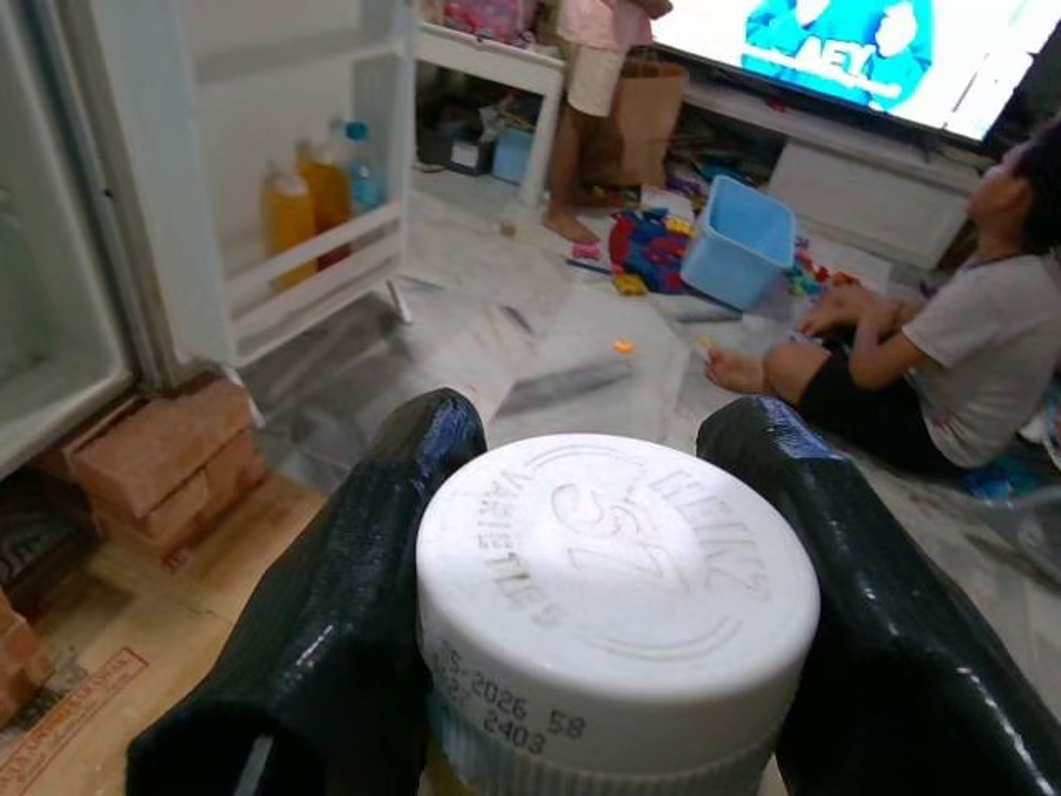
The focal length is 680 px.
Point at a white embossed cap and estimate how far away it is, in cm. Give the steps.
Position in the image: (617, 581)
Edges: (418, 615), (819, 615)
Span in the image = 819 - 418 = 401 px
Physical span ≈ 3.5 cm
Depth = focal length × physical span / span in the image = 680 × 3.5 / 401 = 5.9 cm
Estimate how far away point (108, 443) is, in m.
0.81
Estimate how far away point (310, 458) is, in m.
1.09
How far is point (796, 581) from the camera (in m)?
0.06
